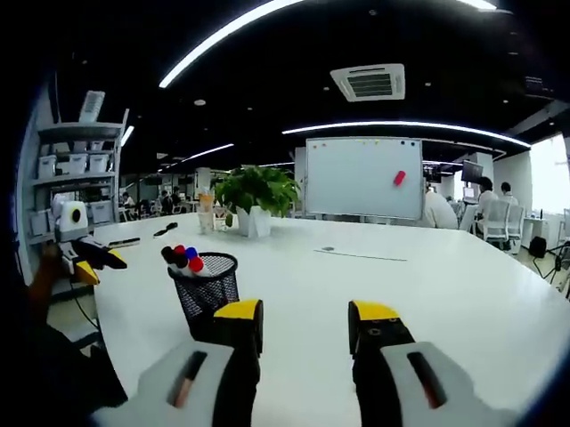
1. what is distance of point x=387, y=182 to the camera
Use m. Round it.
From the viewpoint of this photo, point x=387, y=182 is 1.2 m away.
2. what is distance of point x=149, y=186 to the camera
Use m. Round it.
From the viewpoint of this photo, point x=149, y=186 is 4.4 m away.
3. what is distance of point x=411, y=327 to the camera
Use m. Round it.
From the viewpoint of this photo, point x=411, y=327 is 0.2 m away.
4. what is distance of point x=394, y=123 to the camera
Use m. Round it.
From the viewpoint of this photo, point x=394, y=123 is 3.2 m away.
